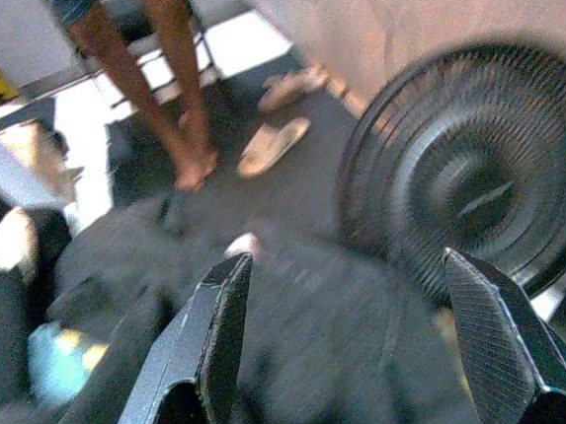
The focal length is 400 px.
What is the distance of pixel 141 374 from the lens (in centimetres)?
7.3

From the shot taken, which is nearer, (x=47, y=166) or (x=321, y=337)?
(x=321, y=337)

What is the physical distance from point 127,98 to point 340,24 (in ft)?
1.992

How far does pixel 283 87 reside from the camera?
1324 millimetres

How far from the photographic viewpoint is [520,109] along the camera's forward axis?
0.445 meters

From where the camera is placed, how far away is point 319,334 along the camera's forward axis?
0.218m

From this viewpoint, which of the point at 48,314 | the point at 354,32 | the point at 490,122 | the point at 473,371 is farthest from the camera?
the point at 354,32

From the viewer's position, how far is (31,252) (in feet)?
0.718

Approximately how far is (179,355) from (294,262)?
0.216 meters

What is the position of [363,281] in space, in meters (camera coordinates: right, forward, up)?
(0.055, 0.271, -0.047)

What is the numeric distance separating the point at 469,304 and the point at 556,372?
0.099 ft

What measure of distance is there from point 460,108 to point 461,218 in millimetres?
126

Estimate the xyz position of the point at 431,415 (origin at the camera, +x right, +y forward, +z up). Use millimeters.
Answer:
(80, 212, -110)

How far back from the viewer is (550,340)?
0.072 metres

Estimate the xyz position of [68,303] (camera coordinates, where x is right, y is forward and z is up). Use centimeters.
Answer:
(-9.4, 18.0, -4.0)

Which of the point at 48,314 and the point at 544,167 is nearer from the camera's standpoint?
the point at 48,314

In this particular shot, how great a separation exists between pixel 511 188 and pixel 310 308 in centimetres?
36.3

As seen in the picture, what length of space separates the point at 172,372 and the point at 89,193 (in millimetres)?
1335

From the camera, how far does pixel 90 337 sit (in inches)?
6.32

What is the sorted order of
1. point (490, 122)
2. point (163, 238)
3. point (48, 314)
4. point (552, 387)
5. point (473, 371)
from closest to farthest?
point (552, 387) < point (473, 371) < point (48, 314) < point (163, 238) < point (490, 122)

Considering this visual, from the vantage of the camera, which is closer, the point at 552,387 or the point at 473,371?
the point at 552,387

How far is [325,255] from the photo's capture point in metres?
0.298

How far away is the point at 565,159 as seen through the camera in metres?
0.463
